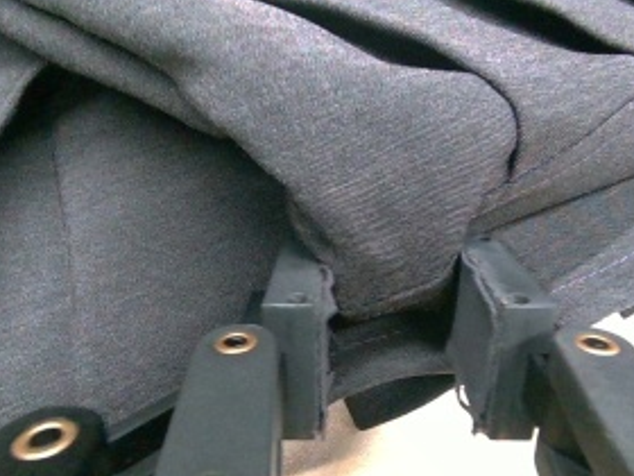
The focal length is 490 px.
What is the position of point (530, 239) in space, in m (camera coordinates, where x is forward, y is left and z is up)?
(0.113, -0.051, 0.000)

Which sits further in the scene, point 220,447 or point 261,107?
point 261,107

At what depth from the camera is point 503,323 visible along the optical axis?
0.243 feet

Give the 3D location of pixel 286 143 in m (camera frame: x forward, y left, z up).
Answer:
(0.087, 0.005, 0.017)

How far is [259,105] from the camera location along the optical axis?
8.7 centimetres

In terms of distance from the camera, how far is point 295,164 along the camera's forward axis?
0.285ft

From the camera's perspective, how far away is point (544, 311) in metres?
0.073

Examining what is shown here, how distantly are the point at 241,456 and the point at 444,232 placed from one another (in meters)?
0.056

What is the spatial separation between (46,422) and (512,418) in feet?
0.220

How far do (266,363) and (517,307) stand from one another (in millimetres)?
39

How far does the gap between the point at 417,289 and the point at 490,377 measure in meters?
0.023

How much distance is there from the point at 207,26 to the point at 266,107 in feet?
0.060

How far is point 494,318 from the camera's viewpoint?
7.5 cm

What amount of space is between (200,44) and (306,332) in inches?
2.12

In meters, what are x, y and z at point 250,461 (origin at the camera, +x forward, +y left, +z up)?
(0.051, 0.007, -0.023)

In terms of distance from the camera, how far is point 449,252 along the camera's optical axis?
0.303 ft

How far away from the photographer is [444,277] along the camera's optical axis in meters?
0.094

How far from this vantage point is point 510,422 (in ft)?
0.255

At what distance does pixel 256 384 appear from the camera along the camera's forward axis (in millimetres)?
63
